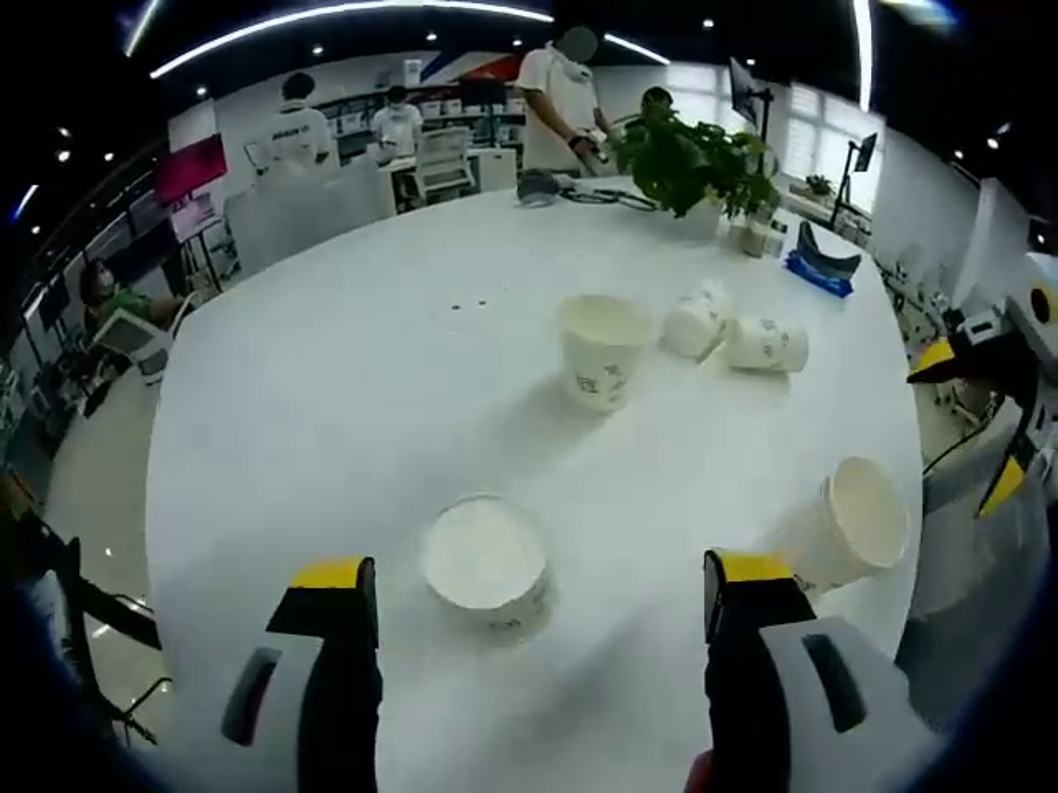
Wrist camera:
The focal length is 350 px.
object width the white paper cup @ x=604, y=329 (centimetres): 5.7
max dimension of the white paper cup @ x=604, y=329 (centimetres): 9.7
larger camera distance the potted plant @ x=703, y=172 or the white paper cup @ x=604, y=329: potted plant
